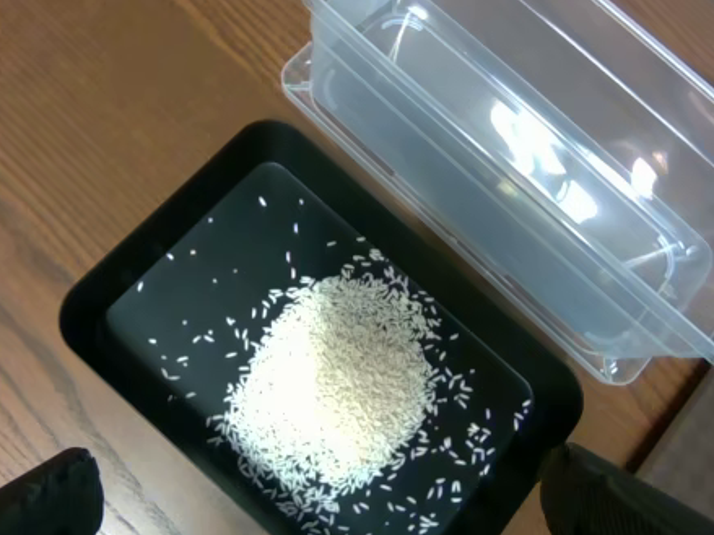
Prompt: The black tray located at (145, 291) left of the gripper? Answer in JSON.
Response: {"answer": true}

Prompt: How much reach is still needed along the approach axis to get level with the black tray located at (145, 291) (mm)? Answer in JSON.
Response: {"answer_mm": 229}

